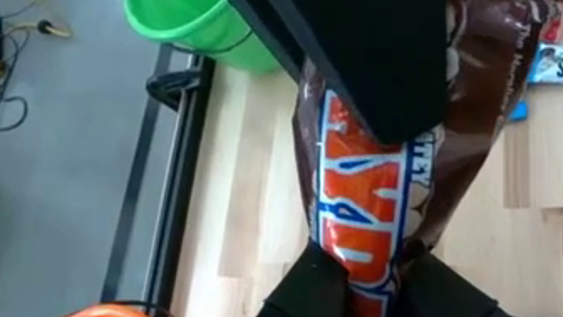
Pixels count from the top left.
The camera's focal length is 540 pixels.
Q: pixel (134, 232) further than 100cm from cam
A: yep
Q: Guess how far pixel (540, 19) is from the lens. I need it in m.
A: Its depth is about 0.075m.
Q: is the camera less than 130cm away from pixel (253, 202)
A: yep
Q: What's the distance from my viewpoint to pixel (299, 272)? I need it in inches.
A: That's 3.4in.
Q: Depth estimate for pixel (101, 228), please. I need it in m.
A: Close to 1.971m.
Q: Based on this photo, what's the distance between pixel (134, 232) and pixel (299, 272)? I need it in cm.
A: Estimated: 186.8cm.
